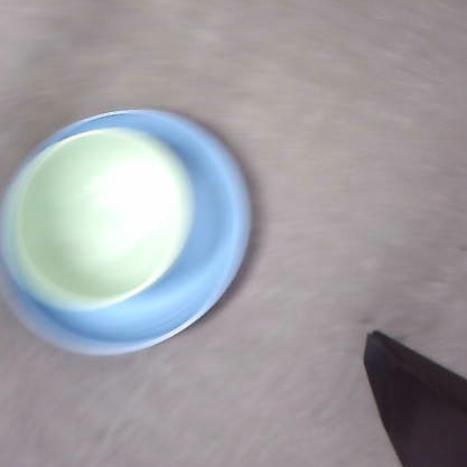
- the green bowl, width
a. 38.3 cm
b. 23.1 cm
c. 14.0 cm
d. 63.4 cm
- c
